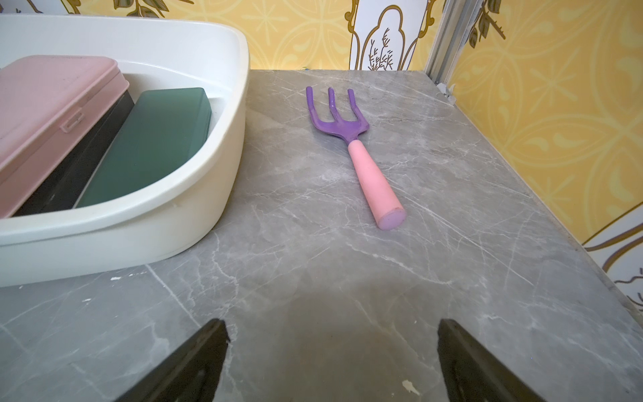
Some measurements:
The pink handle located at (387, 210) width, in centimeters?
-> 2.3 centimeters
